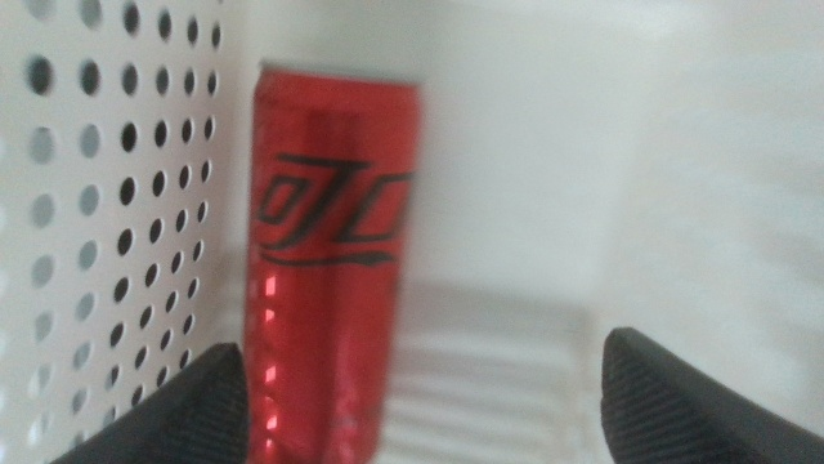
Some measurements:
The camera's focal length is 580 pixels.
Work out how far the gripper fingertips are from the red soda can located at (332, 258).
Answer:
0.090 meters.
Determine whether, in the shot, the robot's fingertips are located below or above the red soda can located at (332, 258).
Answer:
Below.
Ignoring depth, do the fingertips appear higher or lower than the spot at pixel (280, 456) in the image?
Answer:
Higher.
